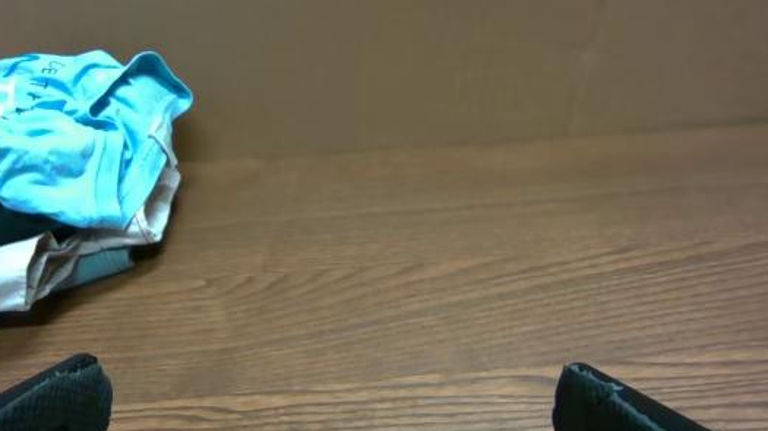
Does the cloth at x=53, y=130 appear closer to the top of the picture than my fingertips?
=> Yes.
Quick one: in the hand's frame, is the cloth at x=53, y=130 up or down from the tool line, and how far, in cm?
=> Down by 3.2 cm.
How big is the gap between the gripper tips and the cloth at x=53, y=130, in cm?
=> 36.1 cm.
